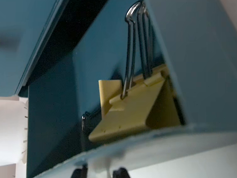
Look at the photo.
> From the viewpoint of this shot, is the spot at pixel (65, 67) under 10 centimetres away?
no
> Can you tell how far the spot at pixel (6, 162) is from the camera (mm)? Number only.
387
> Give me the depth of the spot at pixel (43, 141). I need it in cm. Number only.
20.7
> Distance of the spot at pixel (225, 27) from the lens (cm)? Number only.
10.3
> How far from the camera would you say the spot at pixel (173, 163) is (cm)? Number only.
14.3
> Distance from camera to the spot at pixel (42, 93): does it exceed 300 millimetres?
no
